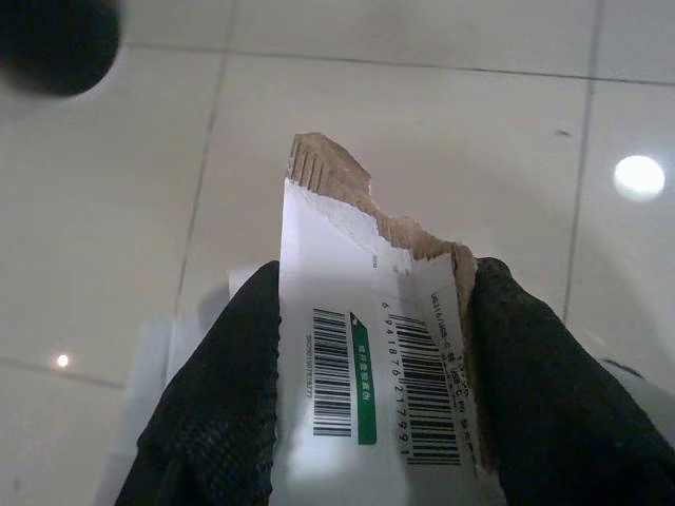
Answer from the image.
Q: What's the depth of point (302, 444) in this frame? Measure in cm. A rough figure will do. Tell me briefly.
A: I'd say 7 cm.
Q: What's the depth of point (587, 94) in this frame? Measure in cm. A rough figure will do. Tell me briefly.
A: I'd estimate 58 cm.
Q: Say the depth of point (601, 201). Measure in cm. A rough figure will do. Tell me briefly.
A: 56 cm, roughly.
